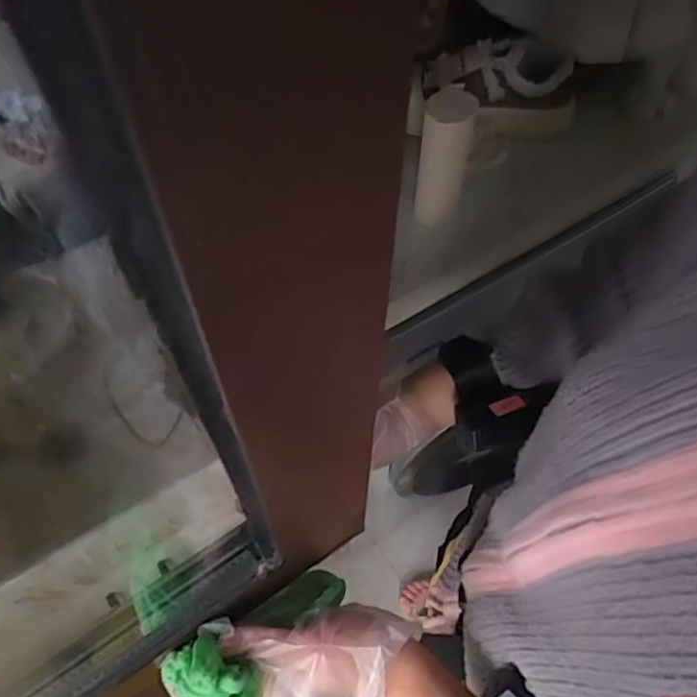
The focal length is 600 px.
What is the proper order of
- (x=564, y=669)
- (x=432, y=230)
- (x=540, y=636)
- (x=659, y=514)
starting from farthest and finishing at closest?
(x=432, y=230), (x=540, y=636), (x=564, y=669), (x=659, y=514)

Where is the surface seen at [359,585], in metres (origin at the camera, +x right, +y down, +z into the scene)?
(0.026, 0.564, 1.437)

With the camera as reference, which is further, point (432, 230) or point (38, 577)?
point (432, 230)

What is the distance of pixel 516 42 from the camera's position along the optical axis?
0.764 meters

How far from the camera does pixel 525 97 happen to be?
29.19 inches

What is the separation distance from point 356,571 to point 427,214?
1022mm

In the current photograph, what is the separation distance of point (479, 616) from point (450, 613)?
12.8 centimetres

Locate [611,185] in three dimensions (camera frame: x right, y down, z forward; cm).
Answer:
(34.3, -21.3, 77.7)

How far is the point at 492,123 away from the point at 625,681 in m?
0.693

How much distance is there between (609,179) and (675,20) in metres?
0.212

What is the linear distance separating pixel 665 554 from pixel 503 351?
0.721ft

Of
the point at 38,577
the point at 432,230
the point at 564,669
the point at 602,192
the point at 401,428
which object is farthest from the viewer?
the point at 602,192

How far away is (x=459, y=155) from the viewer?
626 millimetres

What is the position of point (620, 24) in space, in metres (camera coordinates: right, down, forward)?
(0.345, -0.411, 0.751)

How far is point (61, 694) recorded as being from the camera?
1.045 ft

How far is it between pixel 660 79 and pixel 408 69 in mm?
365

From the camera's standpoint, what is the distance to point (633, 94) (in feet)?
2.669

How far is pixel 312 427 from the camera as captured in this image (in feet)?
1.324

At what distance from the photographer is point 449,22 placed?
2.453 feet

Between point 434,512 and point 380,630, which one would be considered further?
point 434,512

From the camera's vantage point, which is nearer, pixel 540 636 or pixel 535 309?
pixel 540 636

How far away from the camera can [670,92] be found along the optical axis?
0.884 metres

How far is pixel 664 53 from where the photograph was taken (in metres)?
0.795
